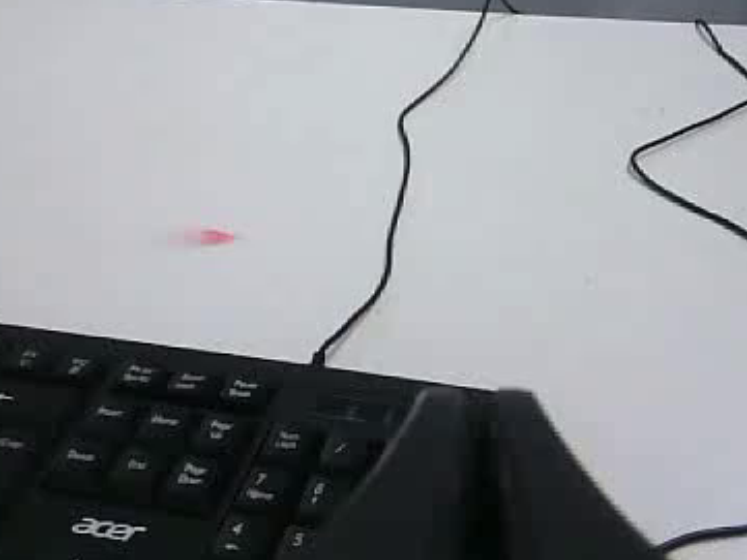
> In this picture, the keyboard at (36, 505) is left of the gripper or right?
left
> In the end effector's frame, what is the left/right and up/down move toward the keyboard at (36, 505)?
12.5 centimetres to the left / 10.7 centimetres down
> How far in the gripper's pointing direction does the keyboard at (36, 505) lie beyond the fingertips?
approx. 15.5 centimetres
